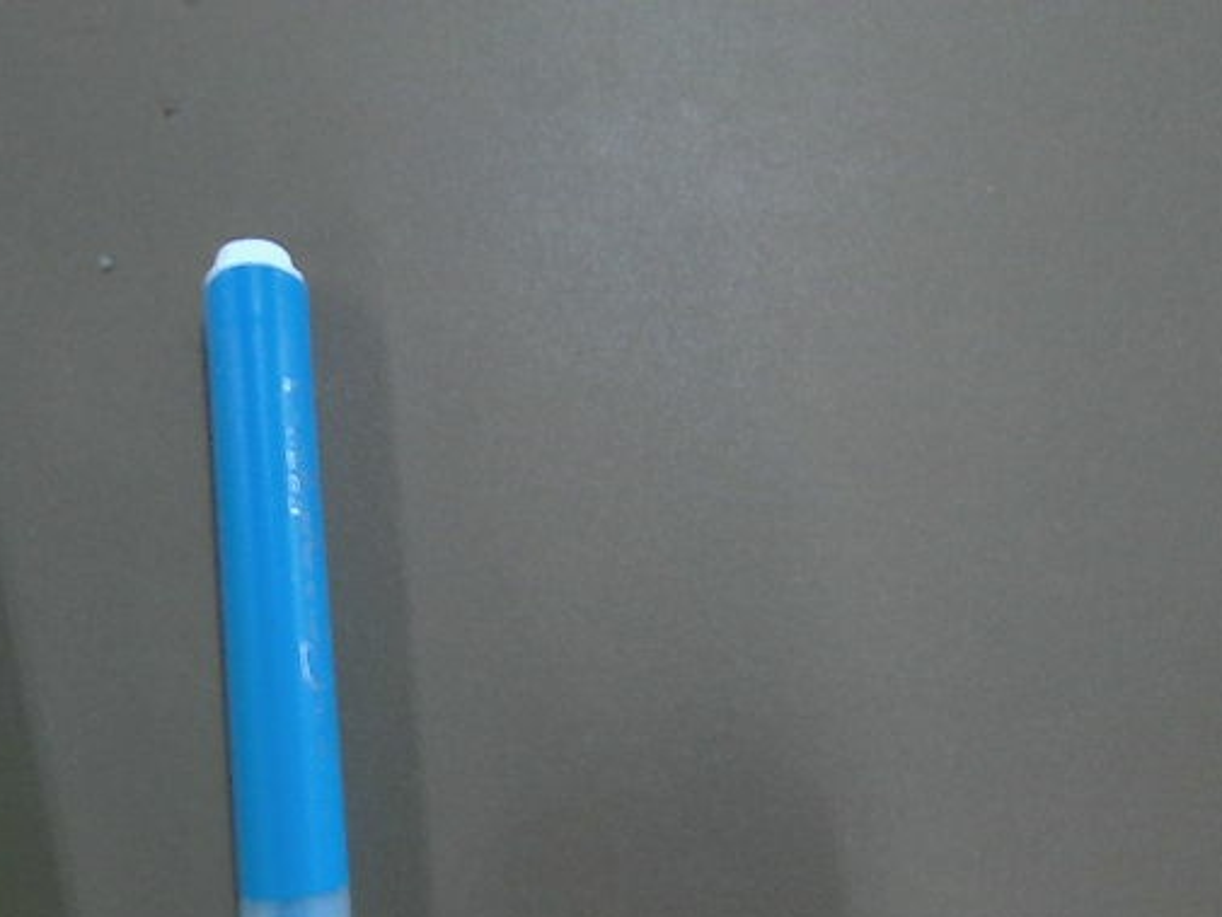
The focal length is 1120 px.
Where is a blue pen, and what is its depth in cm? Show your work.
Position in the image: (284, 731)
Edge pixels: (229, 705), (335, 697)
Apparent size = √((335 - 229)² + (705 - 697)²) = 106 px
True size ≈ 1.4 cm
Depth = focal length × true size / apparent size = 1120 × 1.4 / 106 = 14.8 cm
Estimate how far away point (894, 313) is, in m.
0.179
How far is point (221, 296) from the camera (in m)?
0.161
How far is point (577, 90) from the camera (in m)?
0.185
